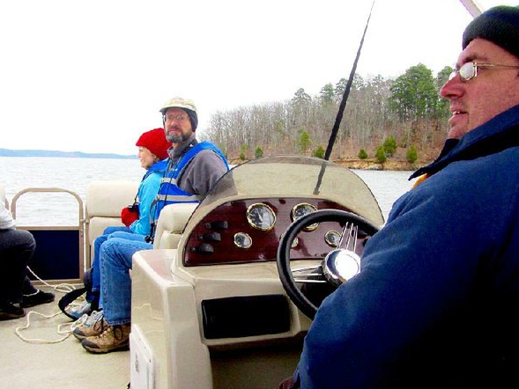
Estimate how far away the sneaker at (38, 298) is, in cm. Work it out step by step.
Edge pixels: (21, 303), (54, 295)
Actual span parallel to the image plane ~ 26.4 cm
Apparent span = sqrt((54 - 21)**2 + (303 - 295)**2) = 34 px
Focal length ~ 530 px
Depth = focal length * actual span / apparent span = 530 * 26.4 / 34 = 411.5 cm
